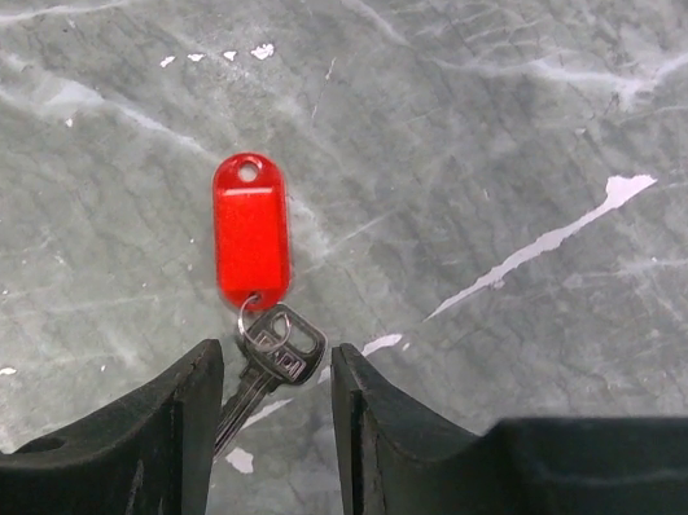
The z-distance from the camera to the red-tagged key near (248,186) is 15.6cm.
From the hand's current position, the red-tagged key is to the left.
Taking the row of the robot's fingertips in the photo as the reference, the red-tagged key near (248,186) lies above it.
